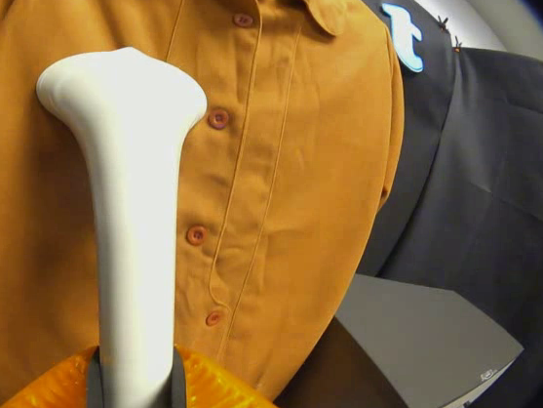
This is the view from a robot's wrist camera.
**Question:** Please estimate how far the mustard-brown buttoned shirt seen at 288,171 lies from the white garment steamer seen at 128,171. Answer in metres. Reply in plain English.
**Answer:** The mustard-brown buttoned shirt seen at 288,171 and the white garment steamer seen at 128,171 are 0.156 metres apart.

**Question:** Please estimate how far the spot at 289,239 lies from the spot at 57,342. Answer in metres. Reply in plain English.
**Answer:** The spot at 289,239 and the spot at 57,342 are 0.214 metres apart.

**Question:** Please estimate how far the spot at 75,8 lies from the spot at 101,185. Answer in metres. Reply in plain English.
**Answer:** The spot at 75,8 and the spot at 101,185 are 0.173 metres apart.

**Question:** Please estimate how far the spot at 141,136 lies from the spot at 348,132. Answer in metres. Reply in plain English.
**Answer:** The spot at 141,136 and the spot at 348,132 are 0.203 metres apart.

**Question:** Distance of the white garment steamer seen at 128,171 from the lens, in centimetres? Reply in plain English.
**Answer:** The white garment steamer seen at 128,171 sits 11.5 centimetres from the camera.

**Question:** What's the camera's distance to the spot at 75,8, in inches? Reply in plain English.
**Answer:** The camera is separated from the spot at 75,8 by 6.1 inches.

